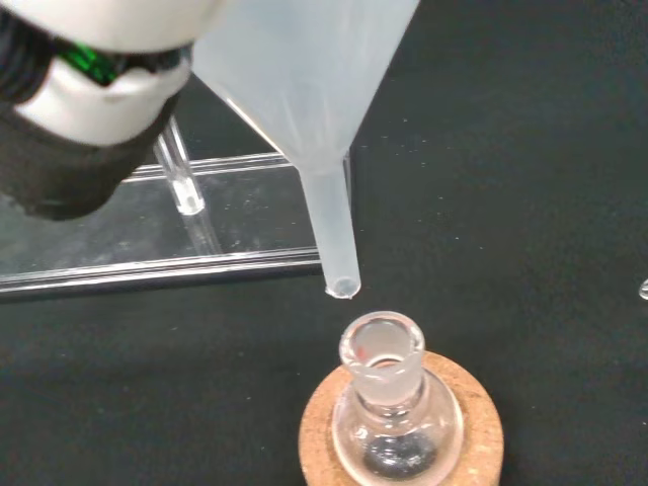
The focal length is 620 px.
the small round-bottom flask seen at column 390, row 404 range from camera (mm) = 205
the spot at column 601, row 318 z distance from camera (mm) = 298
the spot at column 319, row 406 observed depth (mm) = 251
larger camera distance the spot at column 149, row 232 or the spot at column 356, row 462 = spot at column 149, row 232
the spot at column 233, row 380 depth estimate (mm) = 301
est. distance the spot at column 149, row 232 to the small round-bottom flask seen at column 390, row 404 (mm) = 222
the spot at column 25, row 293 observed depth (mm) = 359
